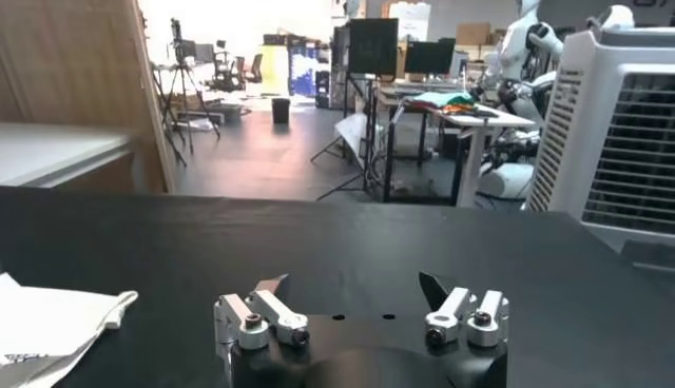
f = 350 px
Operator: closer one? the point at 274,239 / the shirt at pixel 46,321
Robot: the shirt at pixel 46,321
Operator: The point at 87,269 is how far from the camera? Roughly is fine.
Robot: 0.46 meters
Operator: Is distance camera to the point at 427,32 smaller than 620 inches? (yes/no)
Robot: yes
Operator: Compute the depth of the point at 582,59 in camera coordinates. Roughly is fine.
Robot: 1.01 meters
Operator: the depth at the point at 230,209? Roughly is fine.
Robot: 0.63 meters
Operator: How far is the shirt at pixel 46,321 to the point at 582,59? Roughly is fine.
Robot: 1.32 meters
